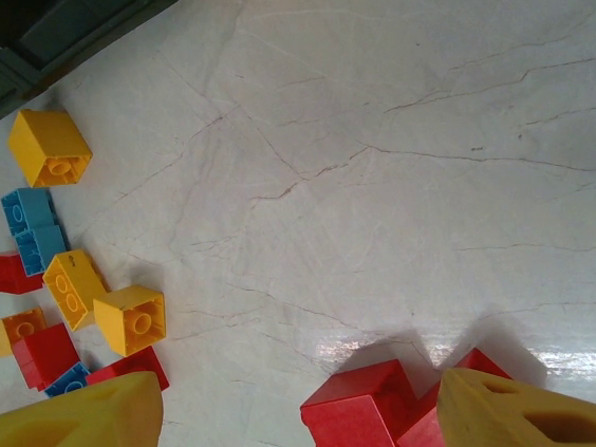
Prompt: does the camera sit more than 4 inches from the spot at pixel (371, 428)
Return JSON.
Response: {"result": true}

Prompt: Would you say the spot at pixel (25, 370) is behind the spot at pixel (239, 150), depth-wise, from the camera's view? Return JSON.
Response: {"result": true}

Prompt: How much deeper does the spot at pixel (69, 352) sit in the image than the spot at pixel (422, 410) in inches? Return JSON.
Response: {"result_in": 7.0}

Prompt: Camera-to-spot at pixel (504, 54) range in inches? Return JSON.
Response: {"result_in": 5.7}

Prompt: Estimate the camera's range to the spot at pixel (582, 103). Answer in inches. Return JSON.
Response: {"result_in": 5.3}

Prompt: What is the direct line distance between the spot at pixel (25, 370) and the spot at pixel (422, 410) in inches? Return JSON.
Response: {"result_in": 12.5}

